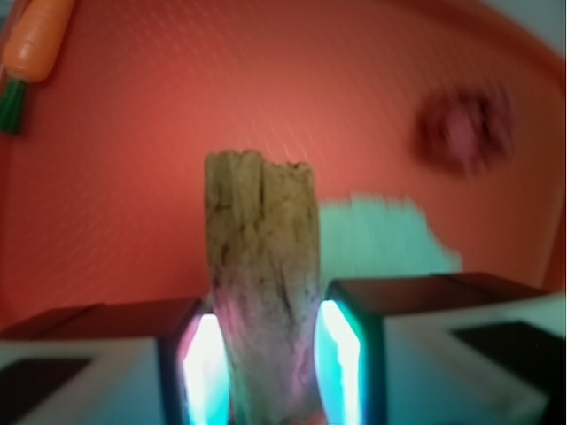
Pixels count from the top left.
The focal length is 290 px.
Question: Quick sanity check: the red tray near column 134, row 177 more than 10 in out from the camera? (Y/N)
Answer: N

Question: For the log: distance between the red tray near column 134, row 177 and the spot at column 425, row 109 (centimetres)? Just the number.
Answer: 18.2

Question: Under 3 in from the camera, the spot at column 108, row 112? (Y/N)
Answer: N

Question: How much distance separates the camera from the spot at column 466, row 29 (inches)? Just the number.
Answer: 6.7

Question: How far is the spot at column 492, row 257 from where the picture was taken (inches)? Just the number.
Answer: 7.5

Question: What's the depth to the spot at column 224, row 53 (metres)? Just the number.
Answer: 0.165

